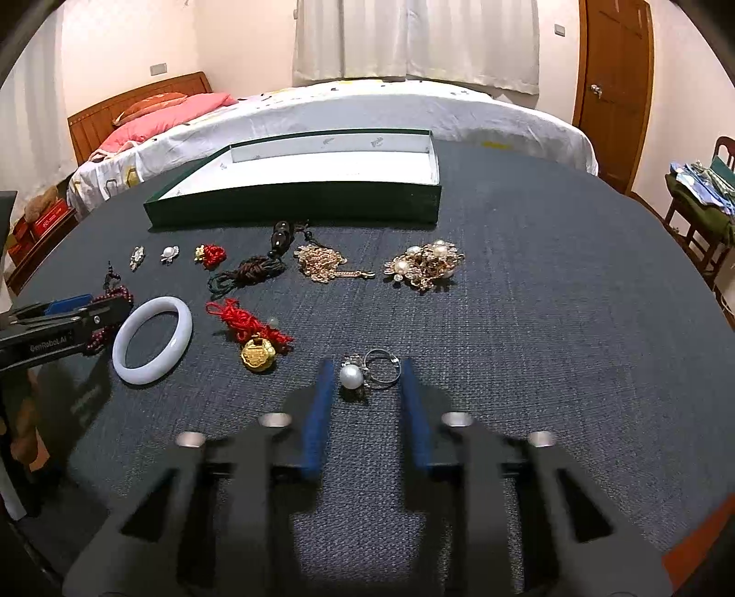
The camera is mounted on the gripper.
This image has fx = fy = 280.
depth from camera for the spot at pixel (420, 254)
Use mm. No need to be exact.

178

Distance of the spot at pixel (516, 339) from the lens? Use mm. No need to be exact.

139

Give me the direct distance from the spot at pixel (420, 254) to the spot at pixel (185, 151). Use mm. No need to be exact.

812

